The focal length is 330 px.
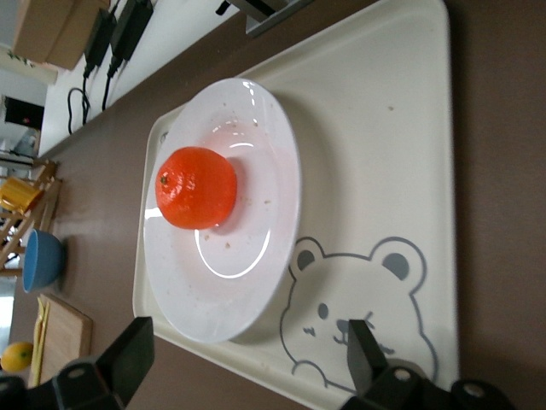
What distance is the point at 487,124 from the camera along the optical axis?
0.572ft

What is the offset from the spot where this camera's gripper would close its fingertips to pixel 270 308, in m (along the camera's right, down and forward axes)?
(0.007, 0.021, 0.096)

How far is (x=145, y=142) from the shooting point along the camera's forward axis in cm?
48.3

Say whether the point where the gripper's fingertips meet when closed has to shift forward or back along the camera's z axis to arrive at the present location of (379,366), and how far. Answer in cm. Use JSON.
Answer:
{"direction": "back", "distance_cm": 5.0}

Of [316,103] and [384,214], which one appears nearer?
[384,214]

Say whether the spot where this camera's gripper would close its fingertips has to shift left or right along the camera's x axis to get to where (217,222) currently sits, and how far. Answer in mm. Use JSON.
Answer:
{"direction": "left", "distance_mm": 41}

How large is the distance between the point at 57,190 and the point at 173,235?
62.9 cm

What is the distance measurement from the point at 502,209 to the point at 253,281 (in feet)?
0.576

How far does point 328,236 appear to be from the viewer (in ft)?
0.760

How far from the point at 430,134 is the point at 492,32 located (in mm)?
62

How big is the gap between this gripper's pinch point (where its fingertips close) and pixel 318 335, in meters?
0.080

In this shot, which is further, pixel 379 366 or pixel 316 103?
pixel 316 103

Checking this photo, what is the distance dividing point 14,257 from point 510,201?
1.040 meters

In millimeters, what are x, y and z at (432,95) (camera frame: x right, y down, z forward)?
(93, -66, 195)

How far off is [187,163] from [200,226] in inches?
2.22

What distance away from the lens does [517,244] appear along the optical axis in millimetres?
158

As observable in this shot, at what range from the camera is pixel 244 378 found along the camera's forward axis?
0.275m

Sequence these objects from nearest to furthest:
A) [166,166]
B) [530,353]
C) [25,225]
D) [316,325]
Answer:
[530,353] → [316,325] → [166,166] → [25,225]

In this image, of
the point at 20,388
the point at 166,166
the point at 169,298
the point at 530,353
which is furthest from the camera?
the point at 169,298

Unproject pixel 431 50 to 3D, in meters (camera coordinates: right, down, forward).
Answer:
(0.095, -0.094, 0.199)

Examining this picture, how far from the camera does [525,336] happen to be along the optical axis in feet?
0.498

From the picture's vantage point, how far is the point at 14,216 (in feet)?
2.615

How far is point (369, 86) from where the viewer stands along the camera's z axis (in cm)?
22.5

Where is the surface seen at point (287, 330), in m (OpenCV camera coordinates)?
(0.010, 0.093, 0.246)

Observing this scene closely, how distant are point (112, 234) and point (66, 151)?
0.415m

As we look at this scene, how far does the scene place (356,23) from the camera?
234 millimetres
